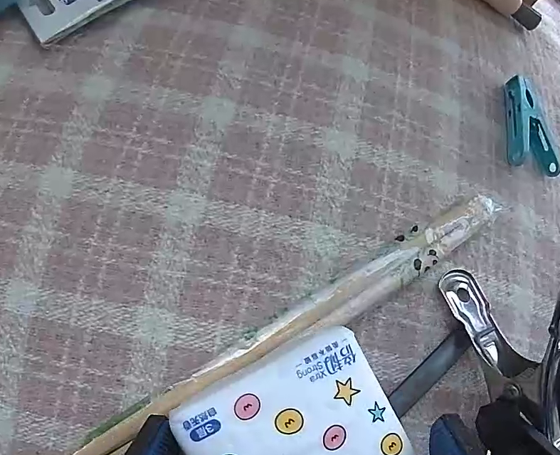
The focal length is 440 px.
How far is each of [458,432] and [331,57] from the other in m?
0.145

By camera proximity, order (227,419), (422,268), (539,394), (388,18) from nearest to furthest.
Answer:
(227,419), (539,394), (422,268), (388,18)

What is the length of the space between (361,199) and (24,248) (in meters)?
0.116

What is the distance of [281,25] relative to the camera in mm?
168

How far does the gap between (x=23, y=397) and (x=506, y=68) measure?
26.3cm

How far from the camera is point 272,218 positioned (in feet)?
0.478

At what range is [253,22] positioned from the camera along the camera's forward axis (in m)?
0.164

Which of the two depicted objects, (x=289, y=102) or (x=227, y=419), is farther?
(x=289, y=102)

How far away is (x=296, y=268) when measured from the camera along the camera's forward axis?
0.144 meters

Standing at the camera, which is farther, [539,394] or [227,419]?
[539,394]

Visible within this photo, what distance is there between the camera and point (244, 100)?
15.4 cm

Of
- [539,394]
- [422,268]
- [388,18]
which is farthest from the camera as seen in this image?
[388,18]

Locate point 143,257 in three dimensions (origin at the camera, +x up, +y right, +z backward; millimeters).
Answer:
(-8, -42, -131)

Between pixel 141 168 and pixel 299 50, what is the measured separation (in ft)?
0.259

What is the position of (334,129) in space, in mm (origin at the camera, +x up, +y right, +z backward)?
(37, 20, -161)

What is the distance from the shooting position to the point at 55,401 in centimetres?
11.2

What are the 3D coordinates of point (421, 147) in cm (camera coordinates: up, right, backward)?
(3.5, 5.7, -17.2)

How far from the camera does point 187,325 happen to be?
129mm

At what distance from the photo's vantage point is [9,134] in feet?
0.418

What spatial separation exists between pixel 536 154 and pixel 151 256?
0.613ft

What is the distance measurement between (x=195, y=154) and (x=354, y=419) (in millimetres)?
97

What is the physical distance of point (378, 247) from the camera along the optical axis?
0.155 metres

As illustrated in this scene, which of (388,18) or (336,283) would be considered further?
(388,18)
